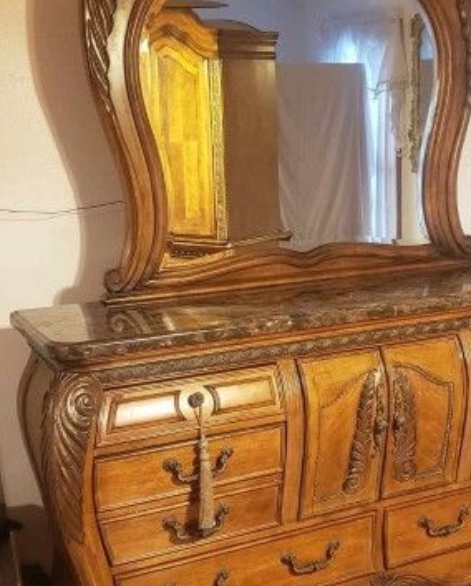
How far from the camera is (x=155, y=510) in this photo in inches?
73.7

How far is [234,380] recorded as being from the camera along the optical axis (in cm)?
190

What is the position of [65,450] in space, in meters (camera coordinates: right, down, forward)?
(-0.34, 0.32, 1.75)

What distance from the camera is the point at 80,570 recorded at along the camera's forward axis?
184 cm

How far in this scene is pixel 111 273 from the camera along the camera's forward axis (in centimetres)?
212

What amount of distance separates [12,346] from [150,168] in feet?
2.02

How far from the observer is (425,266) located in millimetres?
2444

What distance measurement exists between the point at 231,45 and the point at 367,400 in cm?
97

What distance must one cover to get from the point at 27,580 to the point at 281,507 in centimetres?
80

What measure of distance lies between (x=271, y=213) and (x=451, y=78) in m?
0.67

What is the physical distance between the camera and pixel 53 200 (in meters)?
2.29

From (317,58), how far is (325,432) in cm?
100

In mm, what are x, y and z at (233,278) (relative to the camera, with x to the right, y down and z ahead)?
(-5, -39, 2250)

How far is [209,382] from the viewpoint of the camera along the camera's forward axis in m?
1.88

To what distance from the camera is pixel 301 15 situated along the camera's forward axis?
2.26 metres

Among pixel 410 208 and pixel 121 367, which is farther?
pixel 410 208

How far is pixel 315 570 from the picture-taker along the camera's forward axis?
208cm

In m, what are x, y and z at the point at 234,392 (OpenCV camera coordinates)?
(0.00, 0.22, 1.90)

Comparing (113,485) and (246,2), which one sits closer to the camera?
(113,485)

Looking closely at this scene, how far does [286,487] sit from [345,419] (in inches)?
8.3
